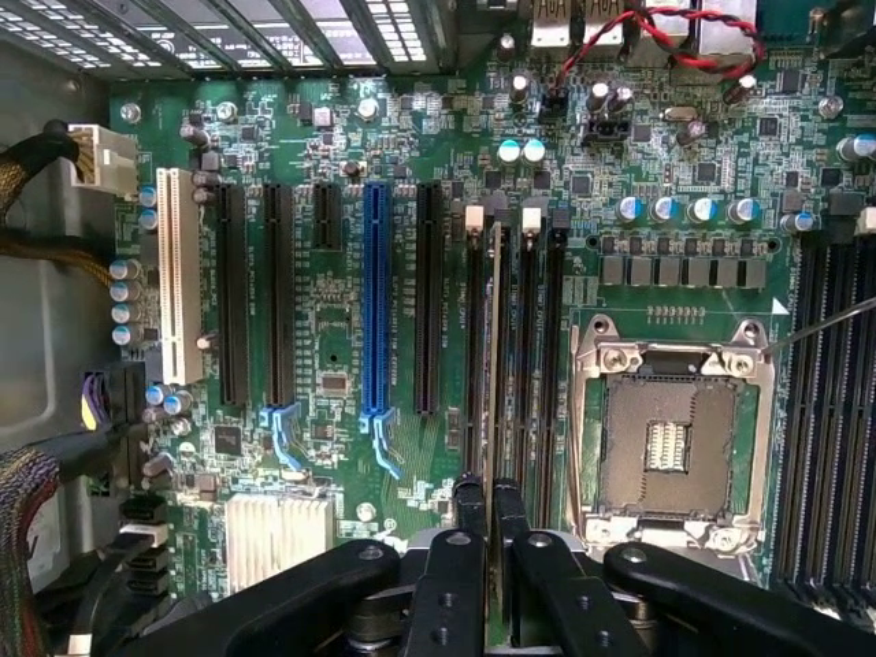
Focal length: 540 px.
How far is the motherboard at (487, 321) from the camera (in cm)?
21.5
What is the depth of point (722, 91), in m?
0.196
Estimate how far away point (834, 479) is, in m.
0.206
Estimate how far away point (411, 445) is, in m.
0.223
